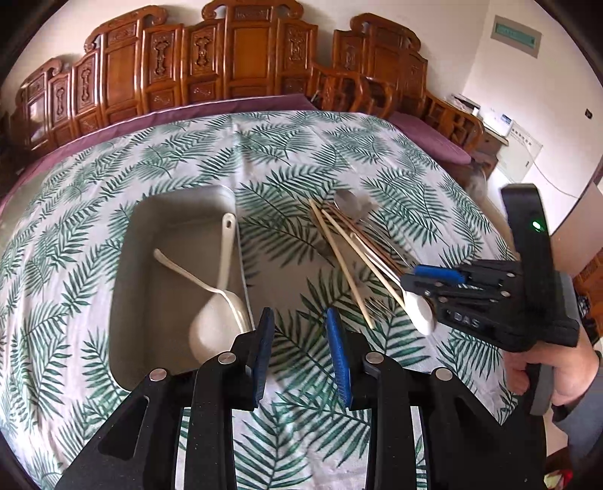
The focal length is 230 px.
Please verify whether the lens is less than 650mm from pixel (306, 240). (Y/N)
Y
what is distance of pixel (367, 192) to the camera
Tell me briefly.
The depth is 361mm.
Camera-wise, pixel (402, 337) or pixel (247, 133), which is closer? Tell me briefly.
That's pixel (402, 337).
